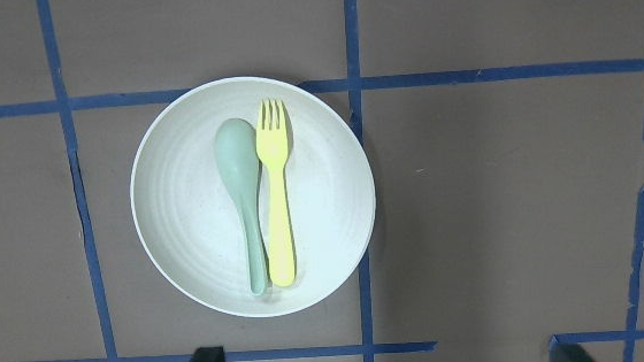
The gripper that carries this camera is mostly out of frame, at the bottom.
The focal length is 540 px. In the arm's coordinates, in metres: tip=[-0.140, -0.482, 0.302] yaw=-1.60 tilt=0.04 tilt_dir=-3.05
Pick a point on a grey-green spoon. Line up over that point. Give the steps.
Grey-green spoon: at (237, 160)
Spot straight below the gripper: (367, 192)
Gap right in the picture ≈ -0.105 m
Gap up in the picture ≈ 0.026 m
Picture right, in the arm's axes = (cos(yaw), sin(yaw)) = (cos(-1.60), sin(-1.60)) = (-0.029, -1.000)
Picture up, in the arm's axes = (-sin(yaw), cos(yaw)) = (1.000, -0.029)
Move = gap right * picture right + gap up * picture up = -0.105 * (-0.029, -1.000) + 0.026 * (1.000, -0.029) = (0.029, 0.104) m
Goal = tip + move = (-0.140, -0.482) + (0.029, 0.104) = (-0.111, -0.378) m
Distance to move = sqrt(0.029^2 + 0.104^2) = 0.108 m
Lined up already (within 0.02 m)? 0.108 >= 0.02, so no
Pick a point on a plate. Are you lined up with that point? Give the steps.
Plate: at (185, 217)
Spot straight below the gripper: (367, 192)
Gap right in the picture ≈ -0.155 m
Gap up in the picture ≈ -0.024 m
Picture right, in the arm's axes = (cos(yaw), sin(yaw)) = (cos(-1.60), sin(-1.60)) = (-0.029, -1.000)
Picture up, in the arm's axes = (-sin(yaw), cos(yaw)) = (1.000, -0.029)
Move = gap right * picture right + gap up * picture up = -0.155 * (-0.029, -1.000) + (-0.024) * (1.000, -0.029) = (-0.020, 0.156) m
Goal = tip + move = (-0.140, -0.482) + (-0.020, 0.156) = (-0.160, -0.326) m
Distance to move = sqrt((-0.020)^2 + 0.156^2) = 0.157 m
Lined up (within 0.02 m)? 0.157 >= 0.02, so no
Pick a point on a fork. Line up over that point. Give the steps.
Fork: at (273, 151)
Spot straight below the gripper: (367, 192)
Gap right in the picture ≈ -0.076 m
Gap up in the picture ≈ 0.033 m
Picture right, in the arm's axes = (cos(yaw), sin(yaw)) = (cos(-1.60), sin(-1.60)) = (-0.029, -1.000)
Picture up, in the arm's axes = (-sin(yaw), cos(yaw)) = (1.000, -0.029)
Move = gap right * picture right + gap up * picture up = -0.076 * (-0.029, -1.000) + 0.033 * (1.000, -0.029) = (0.035, 0.075) m
Goal = tip + move = (-0.140, -0.482) + (0.035, 0.075) = (-0.105, -0.407) m
Distance to move = sqrt(0.035^2 + 0.075^2) = 0.083 m
Lined up already (within 0.02 m)? 0.083 >= 0.02, so no
